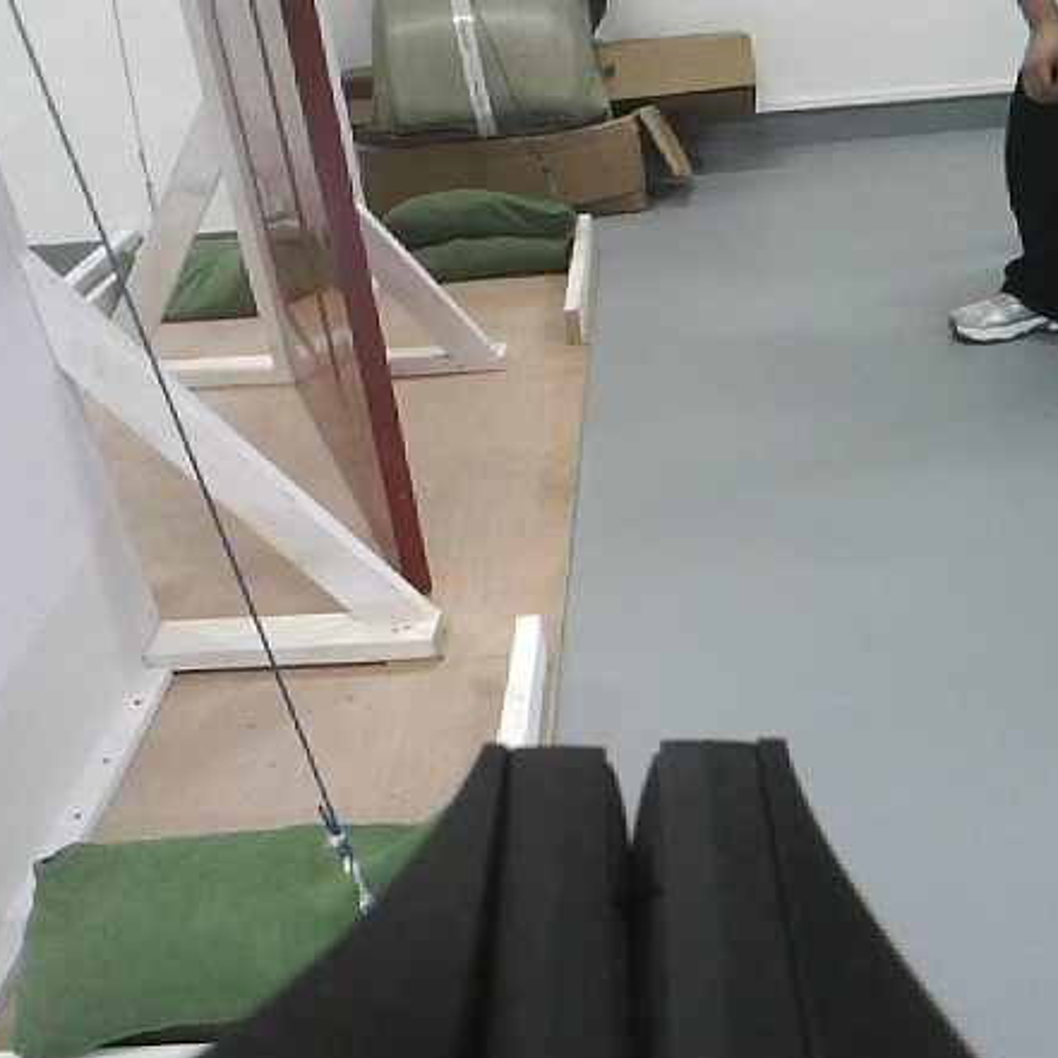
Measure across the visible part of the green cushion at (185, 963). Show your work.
Real size ≈ 17.7 cm
Edge pixels: (175, 839), (192, 1037)
Size in the image = √((192 − 175)² + (1037 − 839)²) = 199 px
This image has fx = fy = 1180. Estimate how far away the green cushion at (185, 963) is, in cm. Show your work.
Depth = focal length × real size / size in the image = 1180 × 17.7 / 199 = 105.0 cm
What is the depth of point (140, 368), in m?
1.437
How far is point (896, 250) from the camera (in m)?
2.905
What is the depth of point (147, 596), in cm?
164.0
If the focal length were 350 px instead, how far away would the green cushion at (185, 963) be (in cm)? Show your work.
Depth = focal length × real size / size in the image = 350 × 17.7 / 199 = 31.1 cm
